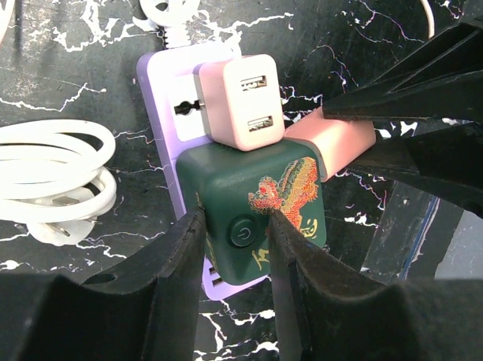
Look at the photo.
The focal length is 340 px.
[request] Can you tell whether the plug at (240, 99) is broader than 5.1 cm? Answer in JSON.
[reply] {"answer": false}
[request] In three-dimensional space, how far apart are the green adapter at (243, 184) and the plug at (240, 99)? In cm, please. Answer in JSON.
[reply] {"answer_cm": 3.6}
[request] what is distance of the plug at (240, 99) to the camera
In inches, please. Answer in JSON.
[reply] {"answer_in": 5.7}
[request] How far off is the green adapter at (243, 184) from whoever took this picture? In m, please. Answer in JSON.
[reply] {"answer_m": 0.139}
